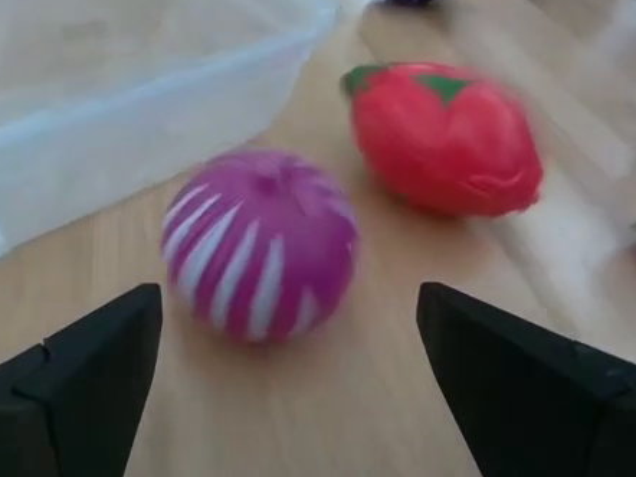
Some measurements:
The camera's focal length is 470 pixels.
will need to grip the large red strawberry, how wide is it
(A) 0.153 m
(B) 0.056 m
(C) 0.092 m
(B) 0.056 m
